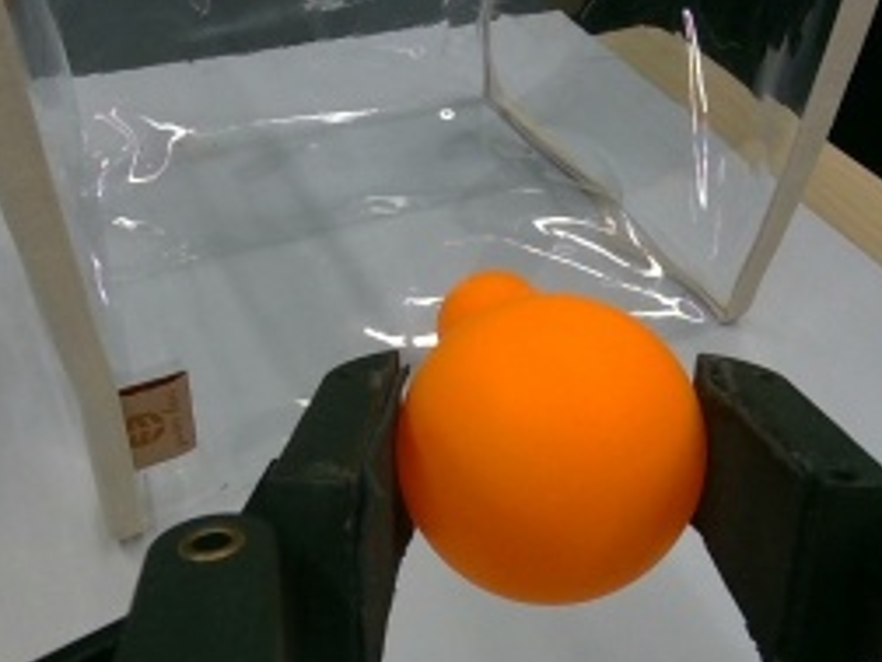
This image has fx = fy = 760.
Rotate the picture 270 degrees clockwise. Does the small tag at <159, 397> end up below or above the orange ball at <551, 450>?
below
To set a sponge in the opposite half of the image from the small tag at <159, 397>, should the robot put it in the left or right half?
right
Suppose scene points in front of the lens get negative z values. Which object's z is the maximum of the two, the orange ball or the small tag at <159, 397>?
the orange ball
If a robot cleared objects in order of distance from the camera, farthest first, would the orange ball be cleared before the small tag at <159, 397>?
no
